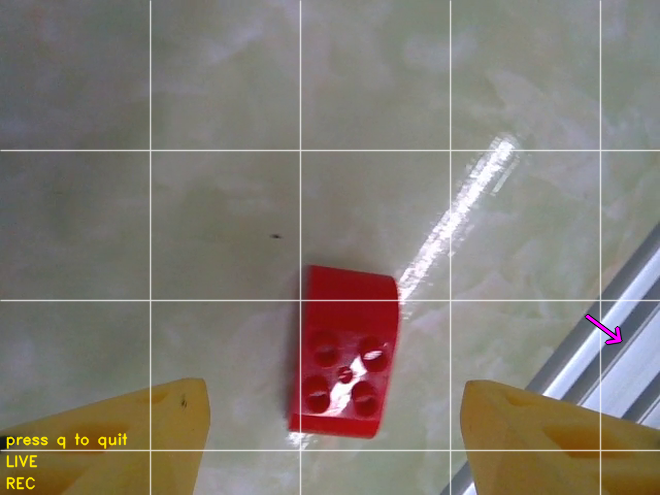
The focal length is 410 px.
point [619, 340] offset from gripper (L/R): right by 11.7 centimetres
